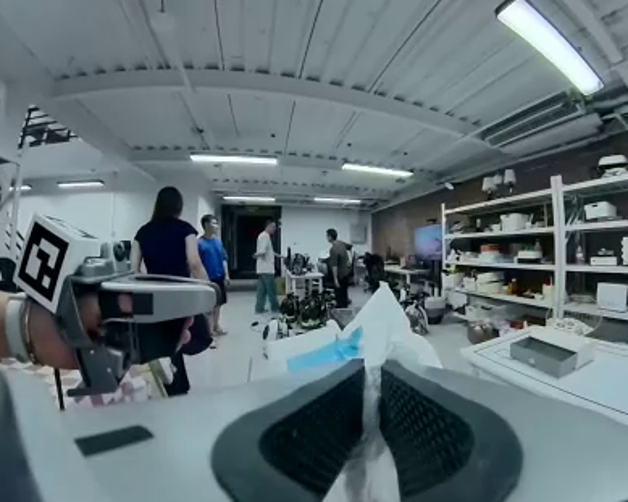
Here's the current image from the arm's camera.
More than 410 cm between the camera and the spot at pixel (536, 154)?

no

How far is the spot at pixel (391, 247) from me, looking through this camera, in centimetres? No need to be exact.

639

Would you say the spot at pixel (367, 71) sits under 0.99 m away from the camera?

no

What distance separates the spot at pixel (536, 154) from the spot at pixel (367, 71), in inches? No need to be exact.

98

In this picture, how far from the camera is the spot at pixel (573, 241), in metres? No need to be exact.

1.83

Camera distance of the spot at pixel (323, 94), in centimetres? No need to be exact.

214

